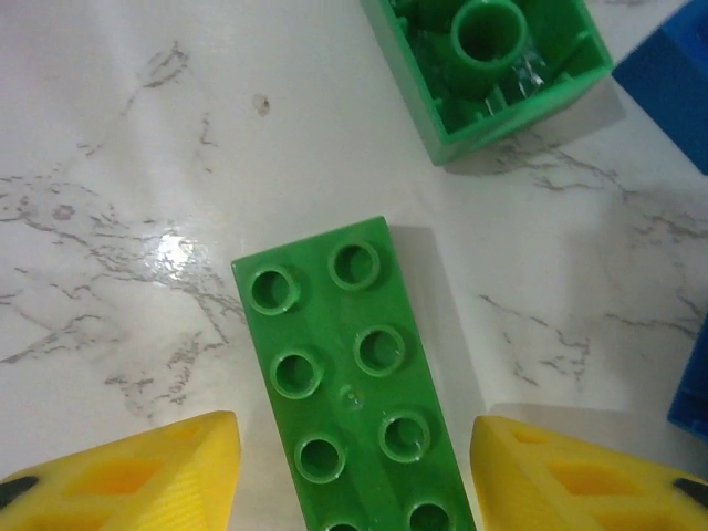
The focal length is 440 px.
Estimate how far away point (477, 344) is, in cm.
9.9
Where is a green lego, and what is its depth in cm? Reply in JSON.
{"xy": [333, 326], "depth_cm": 8.1}
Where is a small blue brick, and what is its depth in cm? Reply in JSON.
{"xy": [662, 74], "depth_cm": 8.4}
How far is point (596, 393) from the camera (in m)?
0.096
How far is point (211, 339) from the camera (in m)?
0.105
